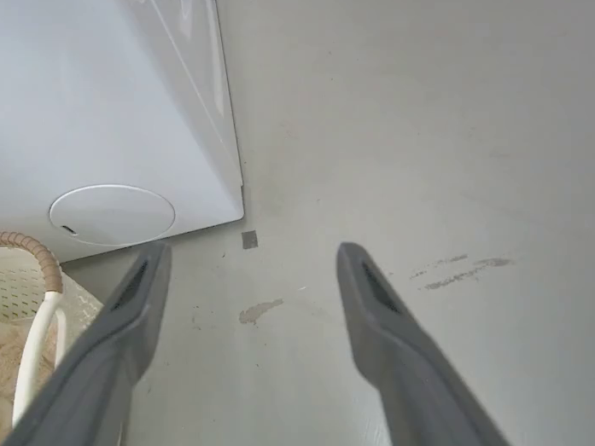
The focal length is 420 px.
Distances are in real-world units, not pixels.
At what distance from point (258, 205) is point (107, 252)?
18.4 centimetres

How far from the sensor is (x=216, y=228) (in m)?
0.463

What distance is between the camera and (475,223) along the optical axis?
1.398ft

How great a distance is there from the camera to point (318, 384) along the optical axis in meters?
0.374

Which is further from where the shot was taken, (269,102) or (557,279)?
(269,102)

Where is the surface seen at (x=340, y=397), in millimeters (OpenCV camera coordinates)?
(36, 152, 366)

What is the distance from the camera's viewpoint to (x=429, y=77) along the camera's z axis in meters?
0.513

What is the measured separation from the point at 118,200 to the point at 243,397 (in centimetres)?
21.2

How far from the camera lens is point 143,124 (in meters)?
0.281

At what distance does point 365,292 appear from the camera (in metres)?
0.095

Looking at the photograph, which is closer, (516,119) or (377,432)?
(377,432)

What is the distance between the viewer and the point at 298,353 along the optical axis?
390mm

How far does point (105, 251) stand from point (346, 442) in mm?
302

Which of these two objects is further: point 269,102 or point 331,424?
point 269,102

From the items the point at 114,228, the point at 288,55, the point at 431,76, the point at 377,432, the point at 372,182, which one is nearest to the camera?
the point at 377,432

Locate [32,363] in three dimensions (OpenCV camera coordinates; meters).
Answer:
(-0.162, 0.086, 0.231)

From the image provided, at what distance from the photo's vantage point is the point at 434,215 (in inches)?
17.18

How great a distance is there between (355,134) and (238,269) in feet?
0.674

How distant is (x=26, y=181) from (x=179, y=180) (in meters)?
0.121

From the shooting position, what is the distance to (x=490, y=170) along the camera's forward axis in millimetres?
448

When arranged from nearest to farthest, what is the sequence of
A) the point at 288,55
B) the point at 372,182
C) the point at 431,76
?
the point at 372,182 < the point at 431,76 < the point at 288,55

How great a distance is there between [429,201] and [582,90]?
8.06 inches

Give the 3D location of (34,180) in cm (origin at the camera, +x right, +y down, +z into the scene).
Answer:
(-20.9, -3.4, 30.5)
